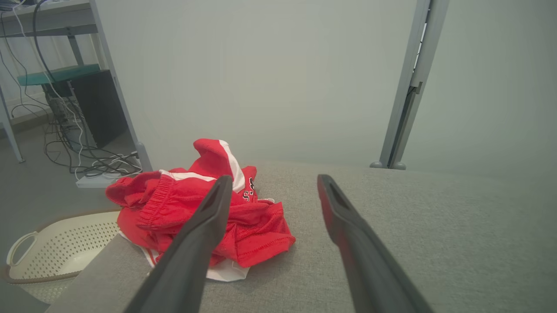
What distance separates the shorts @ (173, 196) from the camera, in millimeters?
About 233 millimeters.
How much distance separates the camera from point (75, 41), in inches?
It's roughly 54.6 inches from the lens.
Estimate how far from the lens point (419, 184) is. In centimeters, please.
Somewhere near 39.1 centimeters.
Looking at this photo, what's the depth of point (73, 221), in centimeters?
It's roughly 65.3 centimeters from the lens.
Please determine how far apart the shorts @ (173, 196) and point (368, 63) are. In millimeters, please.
Around 604 millimeters, point to point.
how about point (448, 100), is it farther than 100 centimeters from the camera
No.
